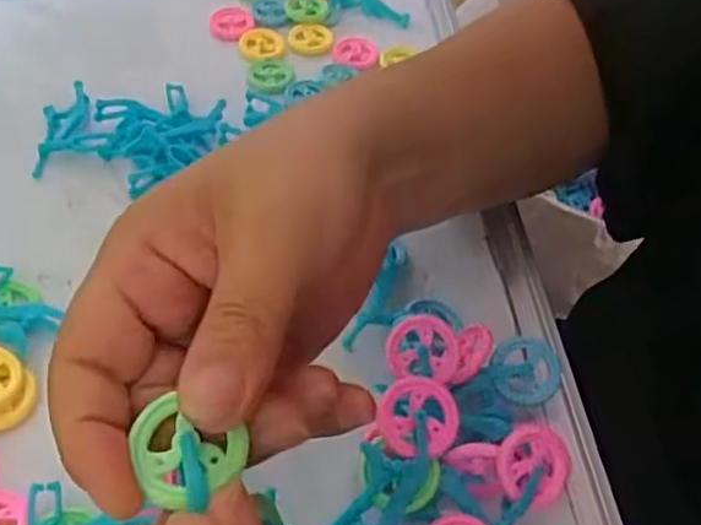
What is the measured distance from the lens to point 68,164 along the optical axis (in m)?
0.381

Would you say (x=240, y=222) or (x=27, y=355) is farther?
(x=27, y=355)

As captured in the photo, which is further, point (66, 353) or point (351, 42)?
point (351, 42)

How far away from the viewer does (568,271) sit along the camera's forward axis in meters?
0.629

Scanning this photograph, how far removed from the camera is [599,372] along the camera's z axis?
16.78 inches

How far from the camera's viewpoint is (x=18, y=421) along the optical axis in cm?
29.3

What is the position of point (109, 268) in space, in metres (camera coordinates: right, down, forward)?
(-0.065, 0.001, 0.193)

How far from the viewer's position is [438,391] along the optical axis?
0.902 ft

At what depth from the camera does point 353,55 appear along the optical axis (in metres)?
0.467

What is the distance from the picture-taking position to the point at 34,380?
300 mm

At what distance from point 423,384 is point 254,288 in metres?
0.110

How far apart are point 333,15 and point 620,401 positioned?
0.307 meters

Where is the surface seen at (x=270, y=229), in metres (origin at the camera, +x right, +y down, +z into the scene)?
(-0.022, -0.009, 0.194)

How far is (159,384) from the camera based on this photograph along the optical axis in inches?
7.73

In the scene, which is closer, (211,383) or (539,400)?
(211,383)

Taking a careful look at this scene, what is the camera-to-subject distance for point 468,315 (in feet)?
1.204

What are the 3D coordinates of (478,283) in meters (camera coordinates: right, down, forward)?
(0.066, 0.011, 0.373)

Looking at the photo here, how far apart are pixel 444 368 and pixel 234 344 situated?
5.27 inches

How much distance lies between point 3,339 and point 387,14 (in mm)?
331

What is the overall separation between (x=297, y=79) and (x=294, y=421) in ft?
0.976

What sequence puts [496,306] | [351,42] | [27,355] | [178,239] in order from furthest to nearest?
[351,42], [496,306], [27,355], [178,239]

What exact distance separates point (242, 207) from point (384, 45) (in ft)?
1.008

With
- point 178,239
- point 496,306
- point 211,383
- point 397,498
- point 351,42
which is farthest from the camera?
point 351,42
